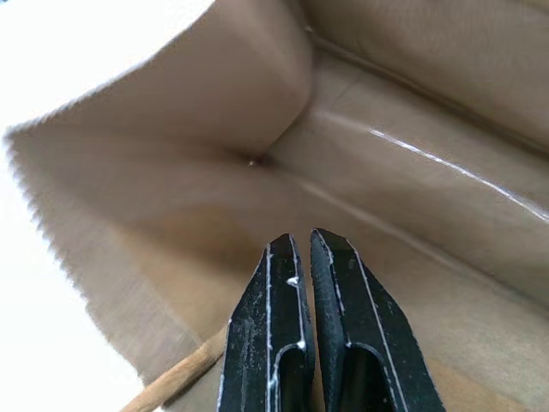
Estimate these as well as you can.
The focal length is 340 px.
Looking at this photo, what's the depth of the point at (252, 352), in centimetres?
5.8 centimetres
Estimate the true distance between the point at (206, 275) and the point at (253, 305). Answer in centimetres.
2.3 centimetres
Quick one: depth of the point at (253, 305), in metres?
0.065 metres
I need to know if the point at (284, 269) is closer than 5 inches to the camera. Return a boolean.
True
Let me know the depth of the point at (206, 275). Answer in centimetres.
8.4 centimetres
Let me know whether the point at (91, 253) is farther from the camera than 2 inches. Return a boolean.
True
